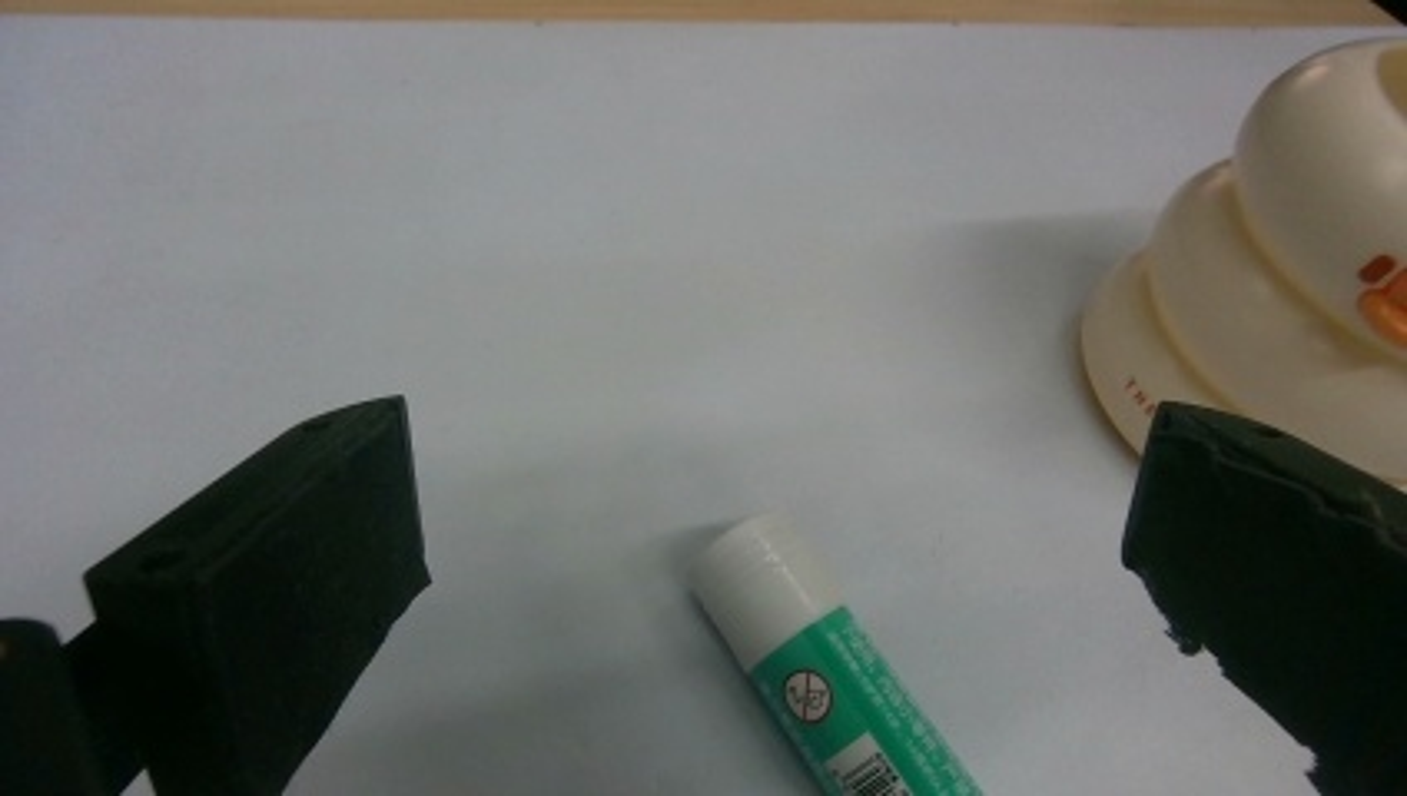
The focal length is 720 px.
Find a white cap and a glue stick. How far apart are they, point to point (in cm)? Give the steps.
White cap: at (764, 585), depth ~ 15.0 cm
Glue stick: at (871, 747), depth ~ 13.4 cm
Offset in the image plane ~ 3.2 cm
Depth offset = 15.0 - 13.4 = 1.6 cm
Straight-line distance = sqrt(offset in the image plane**2 + depth offset**2) = sqrt(3.2**2 + 1.6**2) = 3.6 cm
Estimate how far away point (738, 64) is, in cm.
29.7
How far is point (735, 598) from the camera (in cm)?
15.1
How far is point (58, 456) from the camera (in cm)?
16.4
